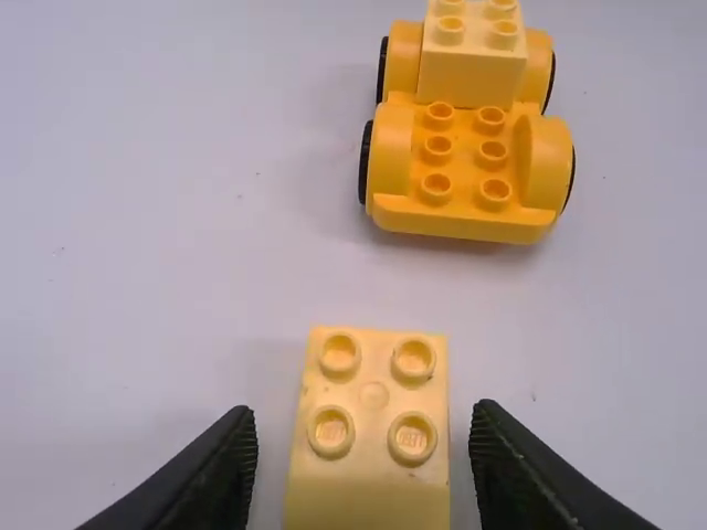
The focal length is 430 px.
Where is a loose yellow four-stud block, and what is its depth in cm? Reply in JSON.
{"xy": [375, 480], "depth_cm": 8.3}
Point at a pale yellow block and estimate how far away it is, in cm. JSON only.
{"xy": [470, 69], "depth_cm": 13.3}
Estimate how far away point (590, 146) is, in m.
0.163
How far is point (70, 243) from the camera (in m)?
0.139
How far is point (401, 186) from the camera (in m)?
0.122
